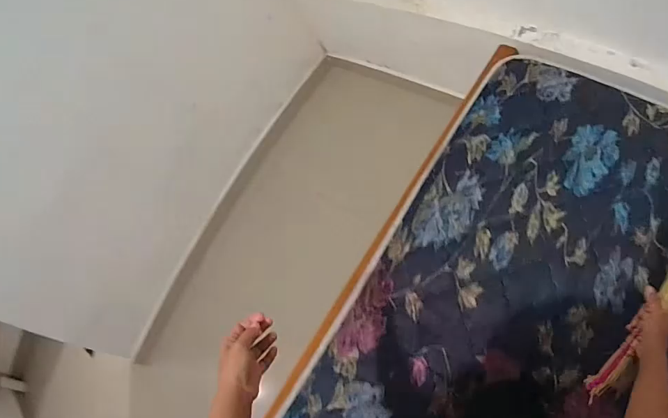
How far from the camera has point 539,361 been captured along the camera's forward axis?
78.7 cm

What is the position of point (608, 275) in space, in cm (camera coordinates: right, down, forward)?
(56.0, 15.0, 75.0)

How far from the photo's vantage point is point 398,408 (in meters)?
0.873

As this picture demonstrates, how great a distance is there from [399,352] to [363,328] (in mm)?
99

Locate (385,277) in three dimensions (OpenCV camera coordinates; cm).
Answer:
(11.6, 15.8, 98.1)

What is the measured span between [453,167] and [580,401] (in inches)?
24.29

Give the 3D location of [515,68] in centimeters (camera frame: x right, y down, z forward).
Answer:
(47.5, -37.7, 102.6)

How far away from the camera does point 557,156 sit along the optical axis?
885 mm

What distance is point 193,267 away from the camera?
210.1cm

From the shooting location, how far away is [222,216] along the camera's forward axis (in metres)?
2.109

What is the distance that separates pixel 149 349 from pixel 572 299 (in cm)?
201.6

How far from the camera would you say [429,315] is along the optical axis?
35.90 inches

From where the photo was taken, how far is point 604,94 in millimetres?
895

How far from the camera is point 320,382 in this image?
0.967 m

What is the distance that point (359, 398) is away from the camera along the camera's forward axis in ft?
2.980
